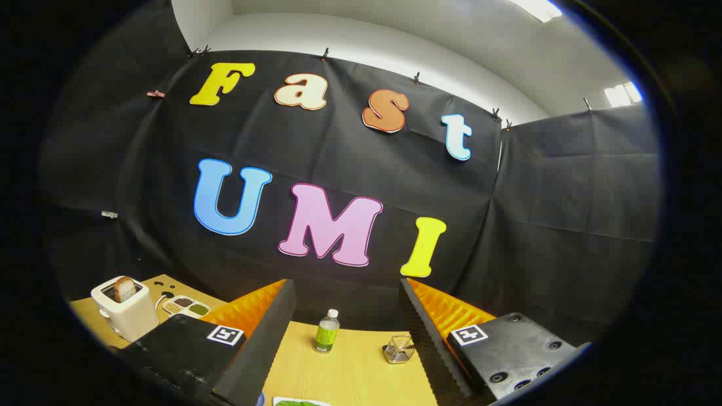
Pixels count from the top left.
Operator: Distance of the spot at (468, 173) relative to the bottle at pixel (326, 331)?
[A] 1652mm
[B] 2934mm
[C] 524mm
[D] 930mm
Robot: D
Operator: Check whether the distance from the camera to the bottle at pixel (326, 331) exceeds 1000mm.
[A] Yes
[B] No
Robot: B
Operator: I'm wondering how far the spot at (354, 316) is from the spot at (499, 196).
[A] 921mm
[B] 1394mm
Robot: A
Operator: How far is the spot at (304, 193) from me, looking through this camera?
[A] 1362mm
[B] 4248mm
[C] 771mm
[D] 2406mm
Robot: C
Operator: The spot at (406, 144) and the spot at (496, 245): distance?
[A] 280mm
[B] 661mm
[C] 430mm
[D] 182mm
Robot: B
